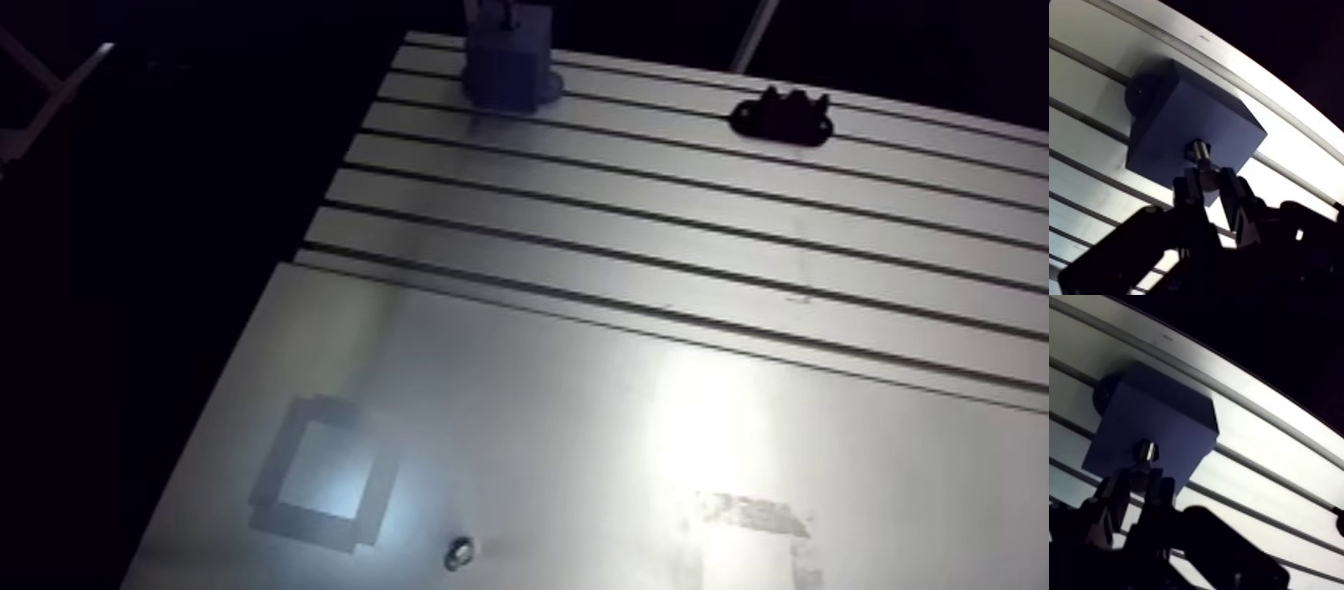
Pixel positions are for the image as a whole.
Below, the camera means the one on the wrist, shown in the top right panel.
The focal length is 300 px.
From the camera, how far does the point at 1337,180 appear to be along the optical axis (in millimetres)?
335

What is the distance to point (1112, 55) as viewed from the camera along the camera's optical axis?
238 millimetres

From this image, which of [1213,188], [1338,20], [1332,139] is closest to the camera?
[1213,188]

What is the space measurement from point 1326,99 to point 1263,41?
9.2cm

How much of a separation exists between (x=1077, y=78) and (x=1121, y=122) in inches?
2.27

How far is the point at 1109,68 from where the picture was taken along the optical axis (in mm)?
248

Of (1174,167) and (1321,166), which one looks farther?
(1321,166)

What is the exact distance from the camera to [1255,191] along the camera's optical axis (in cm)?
32.4

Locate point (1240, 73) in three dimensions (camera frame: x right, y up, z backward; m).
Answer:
(0.040, 0.065, -0.262)

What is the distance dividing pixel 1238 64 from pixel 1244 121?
0.076 meters

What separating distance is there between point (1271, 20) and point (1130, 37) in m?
0.123

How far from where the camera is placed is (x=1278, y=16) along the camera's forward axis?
0.793ft

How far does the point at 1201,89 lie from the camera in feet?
0.644

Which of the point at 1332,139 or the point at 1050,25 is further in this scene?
the point at 1332,139

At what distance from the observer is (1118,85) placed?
25.0 cm

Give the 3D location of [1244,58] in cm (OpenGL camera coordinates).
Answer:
(4.4, 7.8, -25.5)

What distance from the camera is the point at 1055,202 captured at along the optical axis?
299 mm
